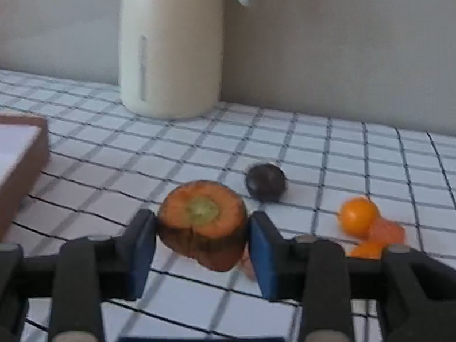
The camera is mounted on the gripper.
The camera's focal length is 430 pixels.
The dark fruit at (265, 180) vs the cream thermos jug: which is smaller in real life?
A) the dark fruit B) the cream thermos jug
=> A) the dark fruit
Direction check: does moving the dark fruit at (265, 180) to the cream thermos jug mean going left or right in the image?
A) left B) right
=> A) left
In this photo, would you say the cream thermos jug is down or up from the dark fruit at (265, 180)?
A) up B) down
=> A) up
